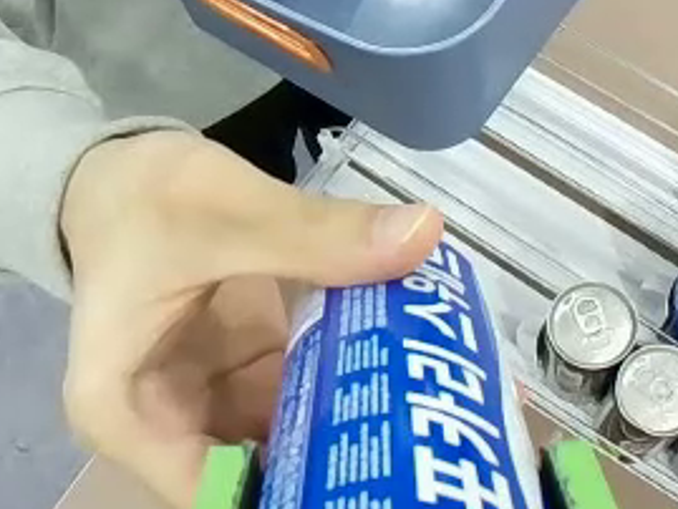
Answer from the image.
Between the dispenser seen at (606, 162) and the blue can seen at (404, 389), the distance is 55 centimetres.
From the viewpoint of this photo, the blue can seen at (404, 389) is 14 centimetres away.
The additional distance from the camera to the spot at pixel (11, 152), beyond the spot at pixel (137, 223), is 5 centimetres.
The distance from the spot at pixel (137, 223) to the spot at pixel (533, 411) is 42 centimetres.
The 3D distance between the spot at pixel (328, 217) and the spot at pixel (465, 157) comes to 48 centimetres.
